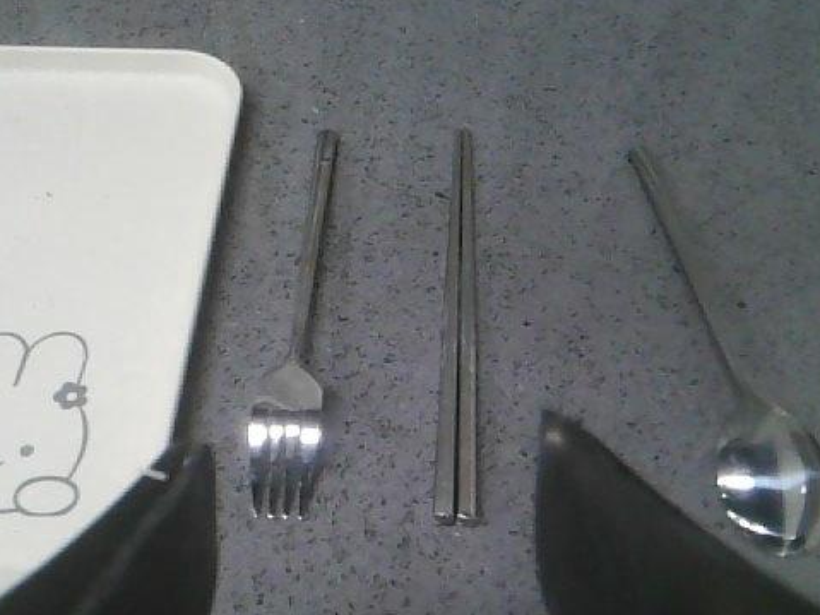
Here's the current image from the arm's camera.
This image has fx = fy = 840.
[request] Along the direction of approach, how far does the fork located at (285, 420) lie ahead of the tips? Tell me briefly.
[reply] Around 6.0 in to go.
[request] Is the spoon located at (774, 483) less than 10 in away from the gripper tips or not?
[reply] Yes.
[request] Where does the fork located at (285, 420) sit laterally compared with the fingertips? Tell me briefly.
[reply] From here, 1.2 in left.
